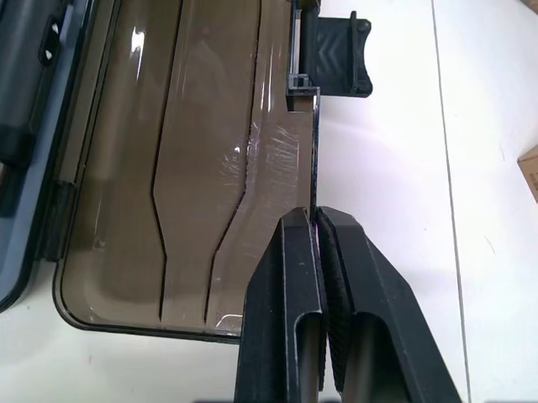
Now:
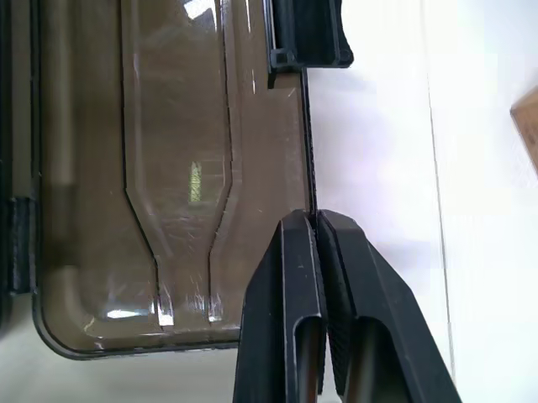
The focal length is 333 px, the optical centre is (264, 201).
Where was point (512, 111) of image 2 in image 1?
[519, 161]
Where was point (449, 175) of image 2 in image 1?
[461, 213]
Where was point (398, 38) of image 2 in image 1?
[414, 93]
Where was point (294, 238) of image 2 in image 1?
on the gripper
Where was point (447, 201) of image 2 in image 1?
[460, 237]
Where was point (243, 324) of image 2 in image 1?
on the gripper
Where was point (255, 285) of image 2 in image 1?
on the gripper
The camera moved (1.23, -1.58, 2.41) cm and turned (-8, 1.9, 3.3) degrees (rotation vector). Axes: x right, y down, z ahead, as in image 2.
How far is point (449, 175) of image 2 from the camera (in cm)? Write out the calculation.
Same point in image 1: (461, 213)
Lens distortion: small
Corrected for the turn = (461, 213) rotated by (8, -1.9, -3.3) degrees = (447, 156)
Disparity in y = 156 - 175 = -19 px
Pixels from centre = 156 - 201 = -45 px
Depth = (focal length * move down - pixels from centre * move ahead) / disparity = (333 * (-1.58) - (-45) * 2.41) / (-19) = (-526.14 - (-108.45)) / (-19) = -417.69 / (-19) = 22.0 cm
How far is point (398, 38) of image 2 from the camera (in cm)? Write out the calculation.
Same point in image 1: (414, 93)
Lens distortion: small
Corrected for the turn = (414, 93) rotated by (8, -1.9, -3.3) degrees = (401, 32)
Disparity in y = 32 - 38 = -6 px, too small to triangulate
Depth by eye ≈ 21.6 cm
